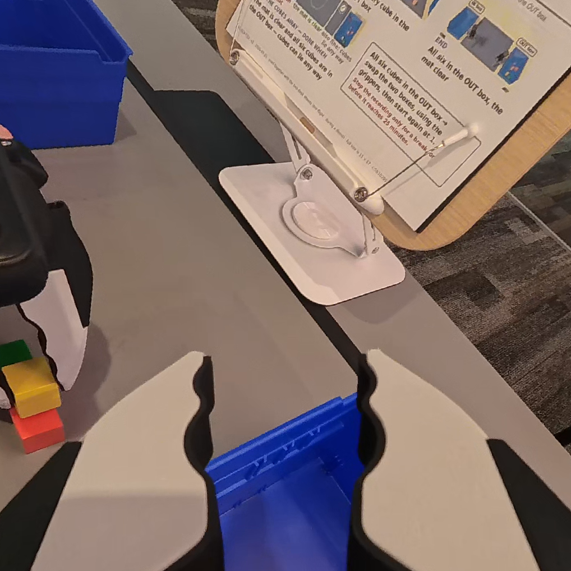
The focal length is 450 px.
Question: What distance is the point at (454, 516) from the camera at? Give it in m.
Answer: Maybe 0.069 meters.

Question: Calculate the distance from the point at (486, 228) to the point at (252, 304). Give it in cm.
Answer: That's roughly 217.7 centimeters.

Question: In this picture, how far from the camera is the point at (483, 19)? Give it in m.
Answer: About 0.361 meters.

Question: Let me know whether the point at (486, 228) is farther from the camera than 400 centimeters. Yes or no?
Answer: no

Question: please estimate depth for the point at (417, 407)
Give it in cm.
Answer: The camera is 9.8 centimeters from the point at (417, 407).

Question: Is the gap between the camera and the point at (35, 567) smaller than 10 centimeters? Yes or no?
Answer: yes

